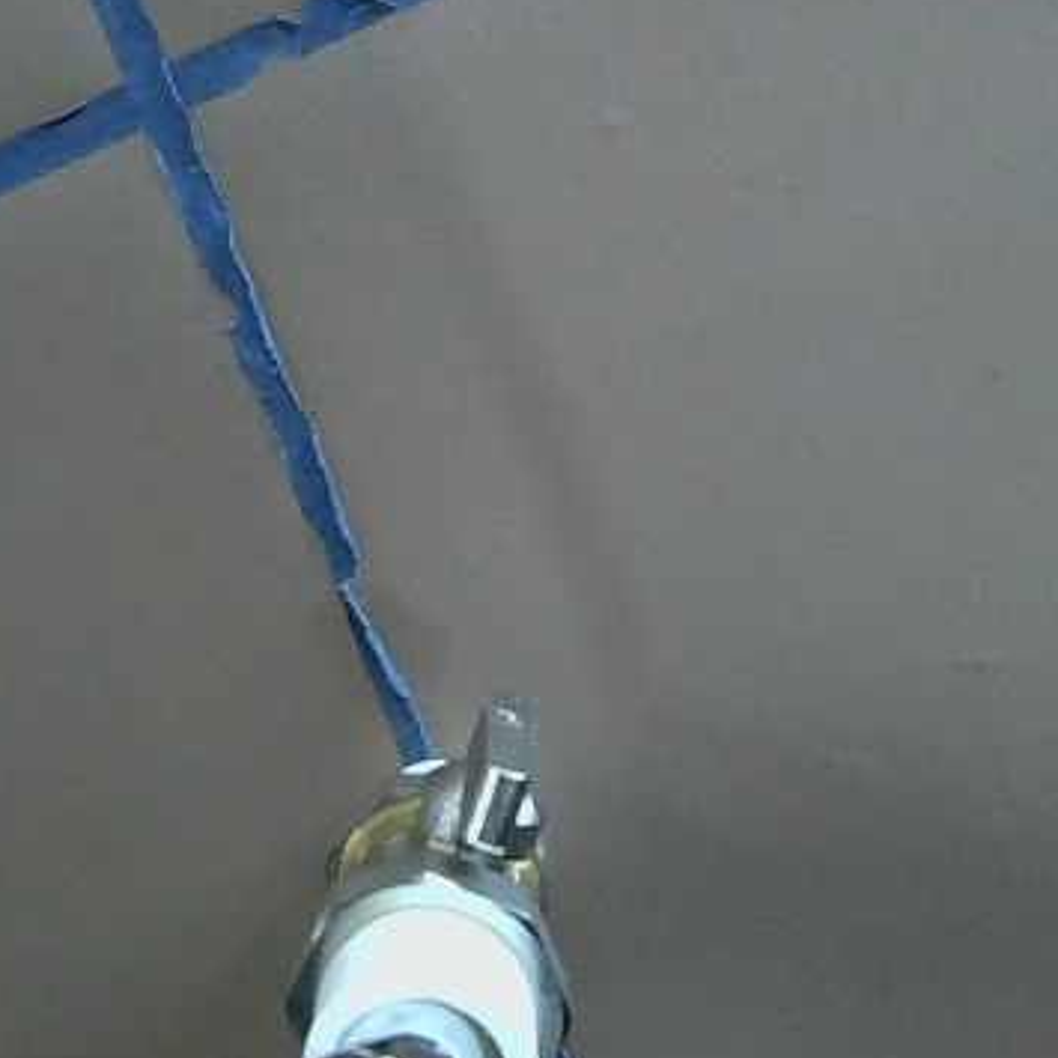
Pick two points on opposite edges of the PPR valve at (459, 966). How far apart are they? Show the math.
Physical size ≈ 3.9 cm
Edge pixels: (309, 945), (566, 982)
Apparent size = sqrt((566 - 309)^2 + (982 - 945)^2) = 260 px
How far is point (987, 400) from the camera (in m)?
0.264
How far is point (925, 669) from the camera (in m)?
0.270
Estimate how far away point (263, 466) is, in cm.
28.2
